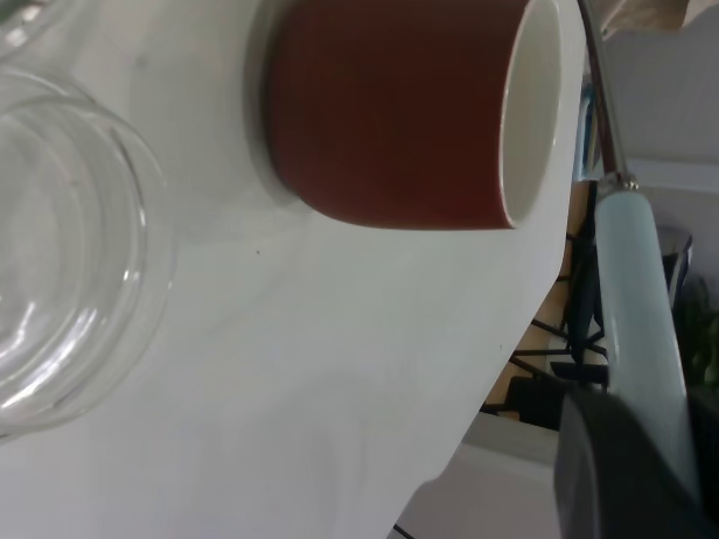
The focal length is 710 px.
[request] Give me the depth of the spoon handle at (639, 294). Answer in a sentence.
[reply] From the viewpoint of this photo, the spoon handle at (639, 294) is 0.119 m away.
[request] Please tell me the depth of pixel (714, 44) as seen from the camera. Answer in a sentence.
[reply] The distance between the lens and pixel (714, 44) is 1.423 m.
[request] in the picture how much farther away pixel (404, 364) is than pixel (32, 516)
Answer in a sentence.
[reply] Compared with pixel (32, 516), pixel (404, 364) is farther from the lens by 0.231 m.
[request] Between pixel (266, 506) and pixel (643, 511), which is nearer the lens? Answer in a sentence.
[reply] Looking at pixel (643, 511) and pixel (266, 506), the camera sits closer to pixel (643, 511).
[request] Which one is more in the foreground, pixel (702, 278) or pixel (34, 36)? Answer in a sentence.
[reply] Of pixel (34, 36) and pixel (702, 278), the one nearer the lens is pixel (34, 36).
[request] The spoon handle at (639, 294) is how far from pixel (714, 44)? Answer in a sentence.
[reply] Taking depth into account, pixel (714, 44) and the spoon handle at (639, 294) are 1.527 m apart.
